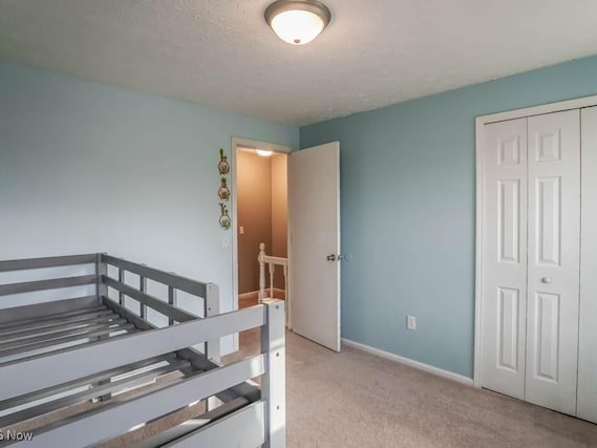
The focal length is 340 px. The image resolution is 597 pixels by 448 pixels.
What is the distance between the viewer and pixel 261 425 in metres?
1.19

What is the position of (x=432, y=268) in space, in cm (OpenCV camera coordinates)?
(112, 36, 276)

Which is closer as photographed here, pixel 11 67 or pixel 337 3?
pixel 337 3

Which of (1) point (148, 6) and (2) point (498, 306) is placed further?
(2) point (498, 306)

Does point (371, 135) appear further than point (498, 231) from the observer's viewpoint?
Yes

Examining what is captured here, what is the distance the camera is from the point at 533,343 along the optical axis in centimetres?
228

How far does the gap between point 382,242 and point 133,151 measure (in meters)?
2.22

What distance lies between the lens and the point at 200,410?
2.29 meters

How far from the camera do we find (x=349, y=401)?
2373 mm

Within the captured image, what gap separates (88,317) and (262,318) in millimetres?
1432

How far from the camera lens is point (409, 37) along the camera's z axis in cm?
181

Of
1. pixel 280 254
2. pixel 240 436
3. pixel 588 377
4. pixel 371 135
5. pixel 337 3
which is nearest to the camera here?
pixel 240 436

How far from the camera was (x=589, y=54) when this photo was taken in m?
1.98

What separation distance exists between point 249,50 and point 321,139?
173cm

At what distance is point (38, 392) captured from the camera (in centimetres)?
140

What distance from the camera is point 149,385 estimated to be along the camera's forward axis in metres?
2.63

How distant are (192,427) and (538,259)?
7.63ft

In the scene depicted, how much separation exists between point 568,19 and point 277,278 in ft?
15.4

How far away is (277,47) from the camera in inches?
75.8

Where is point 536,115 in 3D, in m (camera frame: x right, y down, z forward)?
(1.60, -0.72, 2.21)

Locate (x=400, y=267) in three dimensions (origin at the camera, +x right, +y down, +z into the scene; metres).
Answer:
(0.91, 0.38, 2.98)

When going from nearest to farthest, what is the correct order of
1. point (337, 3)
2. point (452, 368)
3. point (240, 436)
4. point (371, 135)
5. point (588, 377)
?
point (240, 436) < point (337, 3) < point (588, 377) < point (452, 368) < point (371, 135)

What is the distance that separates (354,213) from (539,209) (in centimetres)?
155
